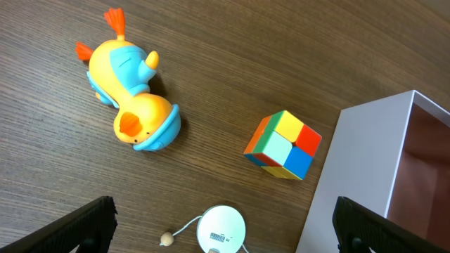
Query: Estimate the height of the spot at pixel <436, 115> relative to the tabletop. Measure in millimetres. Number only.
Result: 85
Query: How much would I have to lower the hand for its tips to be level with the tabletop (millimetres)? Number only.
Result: 146
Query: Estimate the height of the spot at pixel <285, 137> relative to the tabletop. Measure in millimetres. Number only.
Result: 50
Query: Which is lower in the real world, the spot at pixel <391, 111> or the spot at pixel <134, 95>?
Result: spot at pixel <134, 95>
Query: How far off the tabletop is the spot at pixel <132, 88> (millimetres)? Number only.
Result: 45
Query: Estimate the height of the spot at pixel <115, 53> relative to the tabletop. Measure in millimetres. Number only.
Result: 51
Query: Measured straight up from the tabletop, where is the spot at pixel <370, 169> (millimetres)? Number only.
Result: 71
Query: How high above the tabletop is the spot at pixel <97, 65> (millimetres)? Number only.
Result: 43
